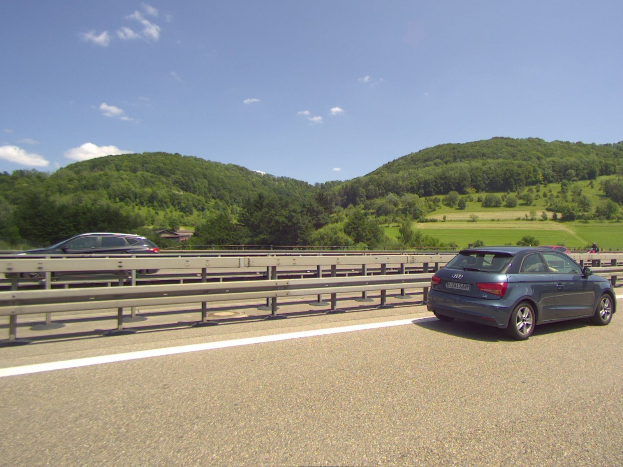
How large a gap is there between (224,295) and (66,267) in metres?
2.31

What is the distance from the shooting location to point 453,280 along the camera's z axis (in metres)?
5.84

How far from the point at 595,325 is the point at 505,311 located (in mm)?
2269

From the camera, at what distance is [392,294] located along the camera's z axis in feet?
34.2

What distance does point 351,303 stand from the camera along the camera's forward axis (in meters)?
8.94

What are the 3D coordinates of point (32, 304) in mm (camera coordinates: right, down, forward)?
(-3761, 919, 5318)

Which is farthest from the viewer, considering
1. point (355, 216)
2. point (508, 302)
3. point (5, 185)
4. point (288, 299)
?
point (355, 216)

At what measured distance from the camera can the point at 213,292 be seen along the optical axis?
21.4ft

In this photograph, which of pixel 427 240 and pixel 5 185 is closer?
pixel 5 185

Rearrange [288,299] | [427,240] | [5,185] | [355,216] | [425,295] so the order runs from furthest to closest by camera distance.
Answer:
[355,216] > [427,240] > [5,185] > [288,299] > [425,295]

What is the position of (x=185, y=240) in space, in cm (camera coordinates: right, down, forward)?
(-460, 25, 1426)

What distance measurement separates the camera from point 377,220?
247ft

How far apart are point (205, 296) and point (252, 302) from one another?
9.19 feet

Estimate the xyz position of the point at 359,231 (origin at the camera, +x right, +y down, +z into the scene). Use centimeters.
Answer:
(921, -32, 7261)

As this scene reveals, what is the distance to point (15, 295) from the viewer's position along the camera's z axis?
5262 mm

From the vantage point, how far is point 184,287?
6333mm

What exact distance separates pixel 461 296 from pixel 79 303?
18.3 ft

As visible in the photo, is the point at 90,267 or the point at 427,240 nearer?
the point at 90,267

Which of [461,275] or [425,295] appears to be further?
[425,295]

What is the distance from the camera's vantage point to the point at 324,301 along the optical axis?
30.3ft

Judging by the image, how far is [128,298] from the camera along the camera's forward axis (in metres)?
5.91

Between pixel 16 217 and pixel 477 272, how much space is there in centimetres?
1624

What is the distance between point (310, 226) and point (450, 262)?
73483 mm
